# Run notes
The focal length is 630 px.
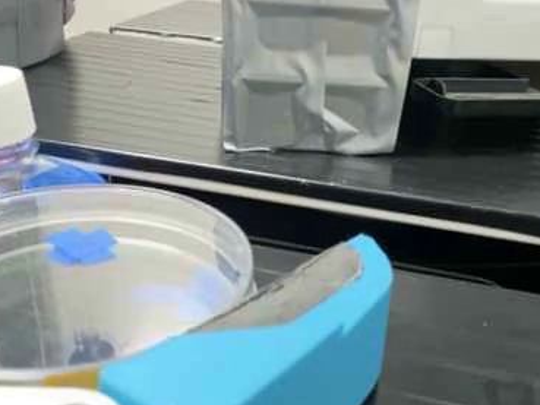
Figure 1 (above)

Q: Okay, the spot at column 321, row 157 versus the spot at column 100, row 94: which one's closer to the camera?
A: spot at column 321, row 157
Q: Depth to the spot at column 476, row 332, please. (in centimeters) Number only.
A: 16.9
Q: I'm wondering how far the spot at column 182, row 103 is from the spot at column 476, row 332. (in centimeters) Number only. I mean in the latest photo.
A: 26.8
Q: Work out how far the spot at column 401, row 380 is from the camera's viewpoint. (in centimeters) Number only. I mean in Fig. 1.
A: 15.0
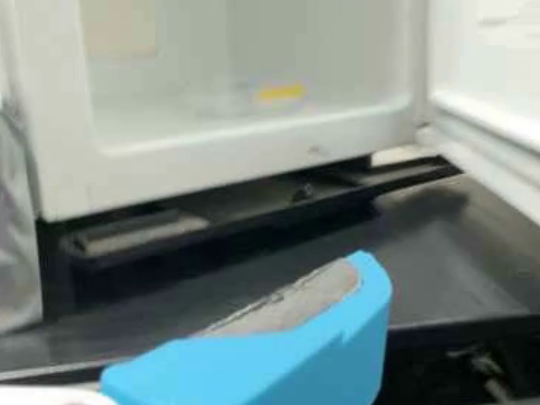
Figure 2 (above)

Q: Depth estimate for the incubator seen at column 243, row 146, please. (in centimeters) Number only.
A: 42.5
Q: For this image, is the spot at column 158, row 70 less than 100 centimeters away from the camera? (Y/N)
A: Y
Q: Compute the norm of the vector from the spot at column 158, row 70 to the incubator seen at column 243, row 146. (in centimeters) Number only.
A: 30.0
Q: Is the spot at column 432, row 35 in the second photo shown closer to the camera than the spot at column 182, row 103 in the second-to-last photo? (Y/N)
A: N
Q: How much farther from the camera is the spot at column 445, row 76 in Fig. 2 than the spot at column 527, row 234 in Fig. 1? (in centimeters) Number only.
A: 21.7
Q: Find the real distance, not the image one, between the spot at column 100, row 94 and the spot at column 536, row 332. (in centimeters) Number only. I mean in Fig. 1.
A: 30.9
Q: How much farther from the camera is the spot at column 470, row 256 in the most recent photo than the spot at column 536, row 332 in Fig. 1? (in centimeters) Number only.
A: 20.5
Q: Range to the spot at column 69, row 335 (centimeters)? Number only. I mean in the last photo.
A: 30.9
